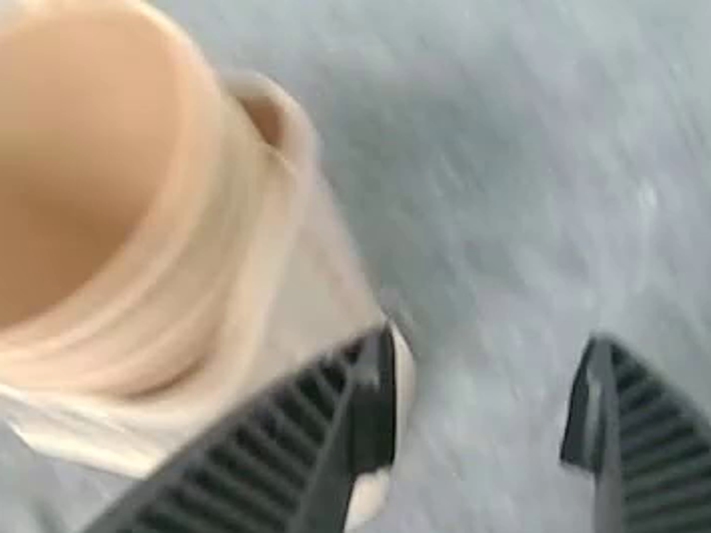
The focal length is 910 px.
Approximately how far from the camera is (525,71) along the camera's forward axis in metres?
0.346

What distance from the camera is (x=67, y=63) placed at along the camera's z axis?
7.95 inches

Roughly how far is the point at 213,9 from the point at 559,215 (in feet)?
0.587

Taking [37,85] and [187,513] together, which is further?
[37,85]

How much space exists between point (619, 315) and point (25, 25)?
0.207m

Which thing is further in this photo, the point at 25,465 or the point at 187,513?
the point at 25,465

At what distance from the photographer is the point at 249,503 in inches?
3.80

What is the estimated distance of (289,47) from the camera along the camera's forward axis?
0.376 meters

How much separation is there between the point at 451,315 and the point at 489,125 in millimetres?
76

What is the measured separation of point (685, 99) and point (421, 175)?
4.05 inches

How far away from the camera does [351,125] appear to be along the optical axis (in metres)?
0.357

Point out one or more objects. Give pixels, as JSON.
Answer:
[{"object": "basket", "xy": [317, 283]}]

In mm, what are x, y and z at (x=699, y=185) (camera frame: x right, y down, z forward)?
(122, -28, 314)

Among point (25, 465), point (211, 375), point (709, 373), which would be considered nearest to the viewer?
point (211, 375)

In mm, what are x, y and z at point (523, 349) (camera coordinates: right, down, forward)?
(58, 29, 312)

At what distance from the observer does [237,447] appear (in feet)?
0.341

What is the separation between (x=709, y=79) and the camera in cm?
32.6

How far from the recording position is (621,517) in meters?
0.094
